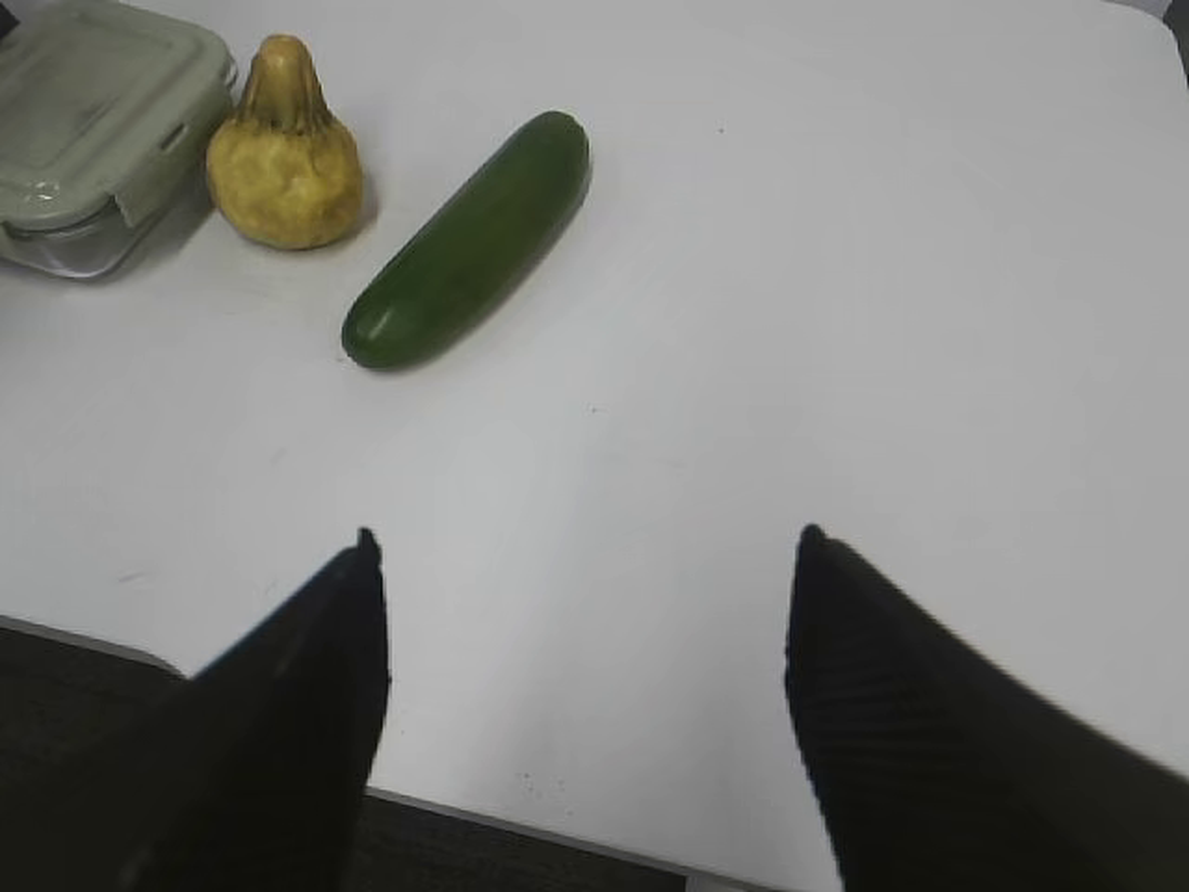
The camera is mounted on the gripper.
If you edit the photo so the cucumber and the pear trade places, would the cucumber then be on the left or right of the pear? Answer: left
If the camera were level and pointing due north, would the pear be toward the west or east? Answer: west
